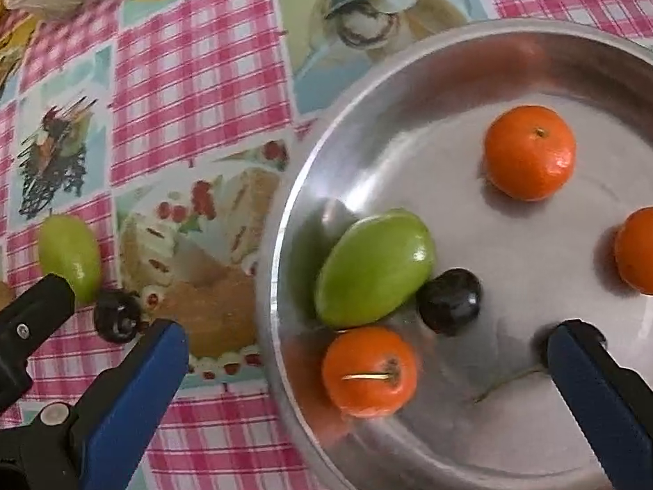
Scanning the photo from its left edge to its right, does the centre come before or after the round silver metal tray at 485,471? before
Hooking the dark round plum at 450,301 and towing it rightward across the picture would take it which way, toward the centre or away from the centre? away from the centre
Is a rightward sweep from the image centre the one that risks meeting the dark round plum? yes
